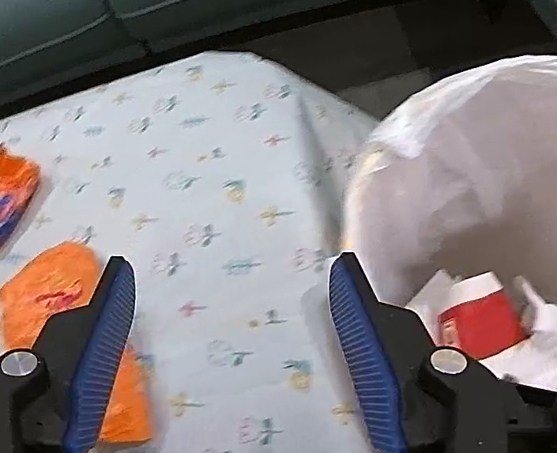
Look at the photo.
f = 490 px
Seen from the camera, the surface at (33,446) lies at a depth of 69 millimetres.
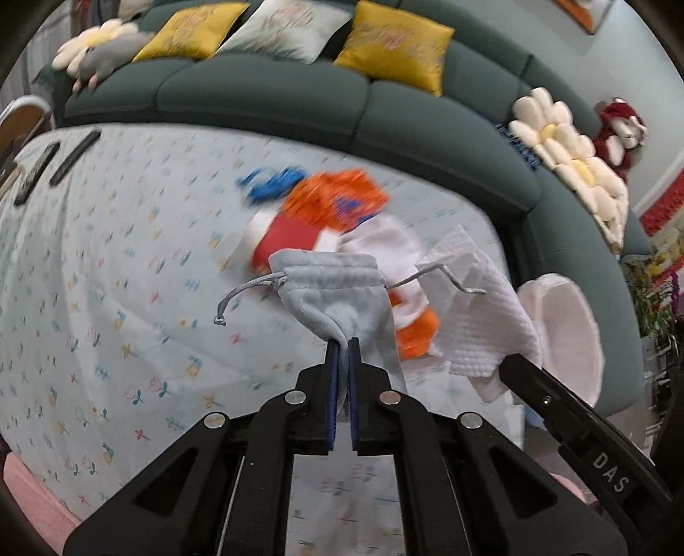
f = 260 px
Seen from the camera, the surface at (159,138) lies at a depth of 319 millimetres.
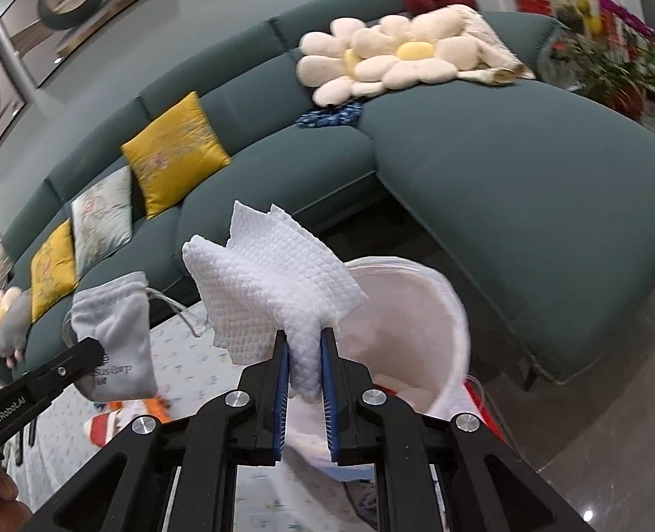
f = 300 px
Seen from the camera, the surface at (520,214) lies at a depth of 446 millimetres.
